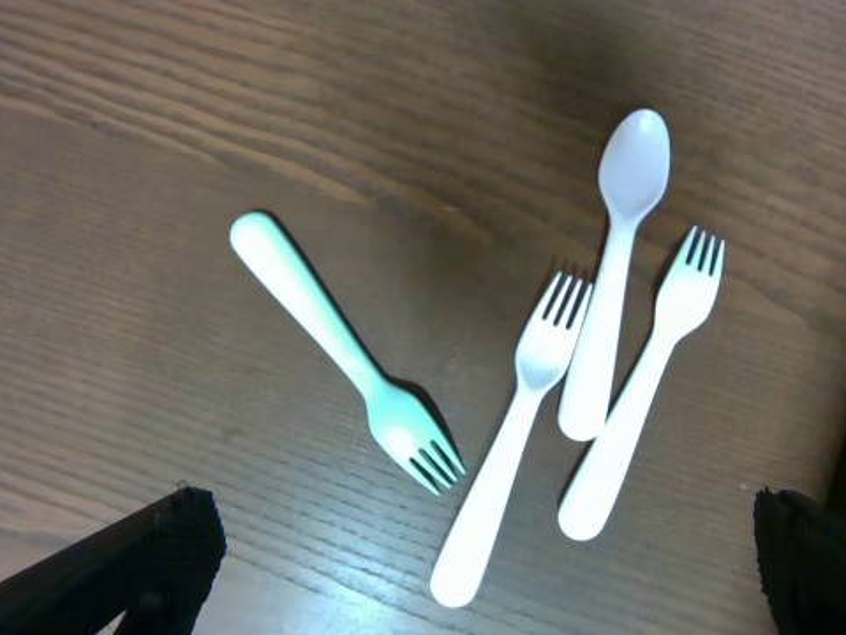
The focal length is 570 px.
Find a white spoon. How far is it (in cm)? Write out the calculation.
Location: (637, 156)
Edge pixels: (588, 440), (644, 110)
Span in pixels = sqrt((644 - 588)^2 + (440 - 110)^2) = 335 px
Actual span ≈ 15.8 cm
Depth = focal length * actual span / span in pixels = 570 * 15.8 / 335 = 26.9 cm
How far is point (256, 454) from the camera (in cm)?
26.4
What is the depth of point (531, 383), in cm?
26.8
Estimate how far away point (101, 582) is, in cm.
7.1
